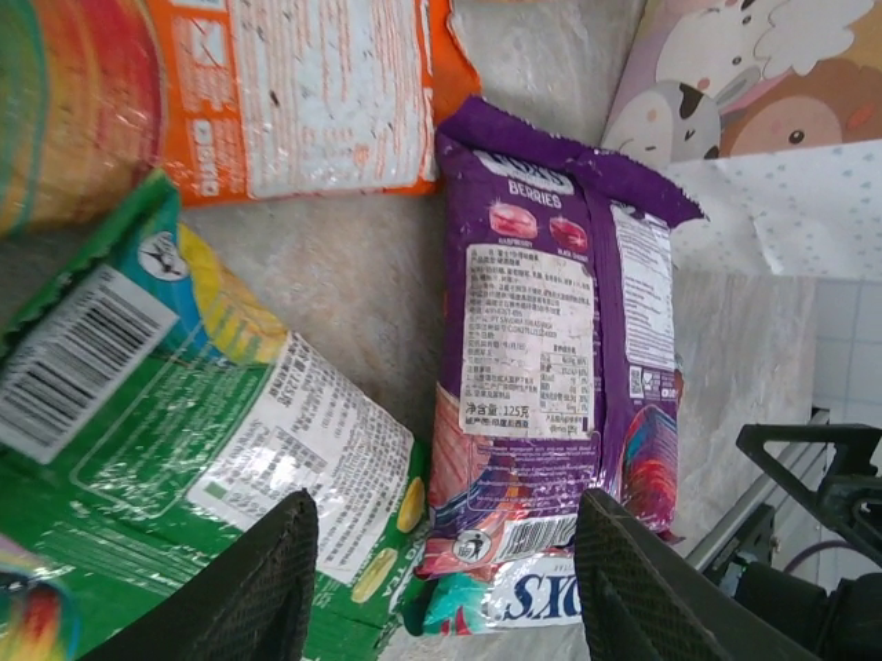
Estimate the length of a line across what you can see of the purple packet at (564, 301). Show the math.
Actual size ~ 13.9 cm
Edges: (555, 545), (570, 140)
Apparent size = sqrt((570 - 555)**2 + (545 - 140)**2) = 405 px
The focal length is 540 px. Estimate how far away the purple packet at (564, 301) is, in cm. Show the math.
Distance from the camera = focal length * actual size / apparent size = 540 * 13.9 / 405 = 18.5 cm
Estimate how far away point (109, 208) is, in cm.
11.3
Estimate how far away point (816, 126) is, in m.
0.193
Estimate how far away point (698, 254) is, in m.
0.296
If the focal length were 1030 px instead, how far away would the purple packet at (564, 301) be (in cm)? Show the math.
Distance from the camera = focal length * actual size / apparent size = 1030 * 13.9 / 405 = 35.4 cm
